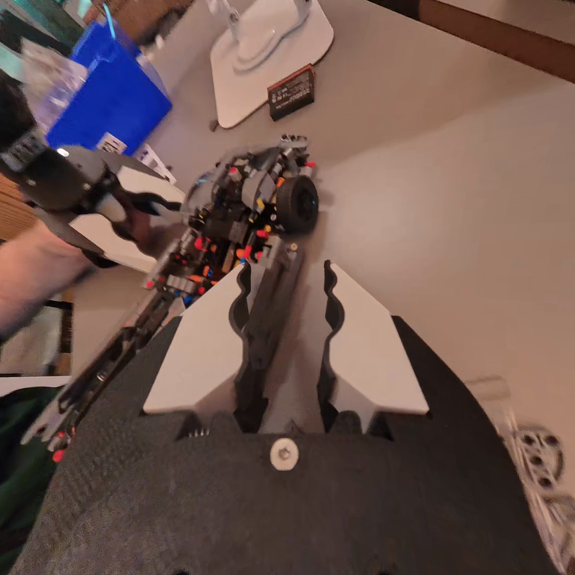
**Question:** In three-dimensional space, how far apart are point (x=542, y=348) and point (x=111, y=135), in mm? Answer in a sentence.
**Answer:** I get 595 millimetres.

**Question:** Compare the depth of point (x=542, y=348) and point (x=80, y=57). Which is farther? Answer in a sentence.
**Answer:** Point (x=80, y=57) is farther.

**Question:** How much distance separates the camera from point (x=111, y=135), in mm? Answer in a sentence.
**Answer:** The depth is 412 millimetres.

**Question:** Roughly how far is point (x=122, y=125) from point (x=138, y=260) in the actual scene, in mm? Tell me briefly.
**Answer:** roughly 341 millimetres

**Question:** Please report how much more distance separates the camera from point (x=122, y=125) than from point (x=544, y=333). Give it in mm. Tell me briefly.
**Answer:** Roughly 285 millimetres.

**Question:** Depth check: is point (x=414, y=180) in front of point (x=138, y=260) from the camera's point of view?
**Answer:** Yep.

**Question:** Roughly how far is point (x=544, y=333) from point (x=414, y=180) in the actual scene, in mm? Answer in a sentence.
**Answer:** They're about 124 millimetres apart.

